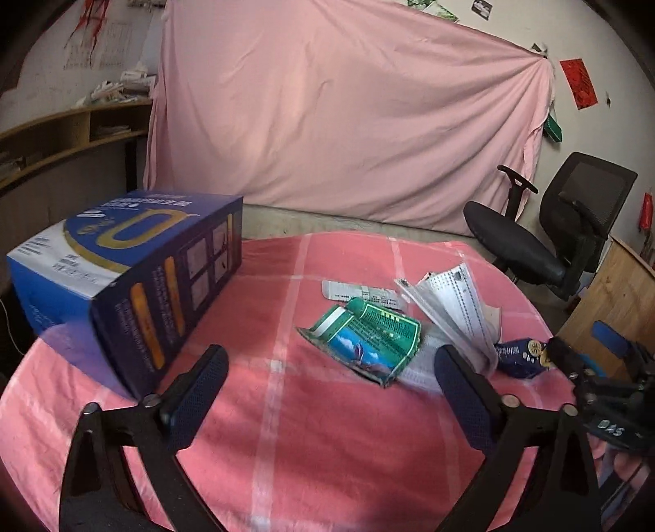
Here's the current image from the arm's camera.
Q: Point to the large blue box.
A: (x=123, y=271)
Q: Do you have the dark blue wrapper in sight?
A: yes
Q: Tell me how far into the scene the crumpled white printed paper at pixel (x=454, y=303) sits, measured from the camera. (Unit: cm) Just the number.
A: 14.7
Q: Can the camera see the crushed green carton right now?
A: yes
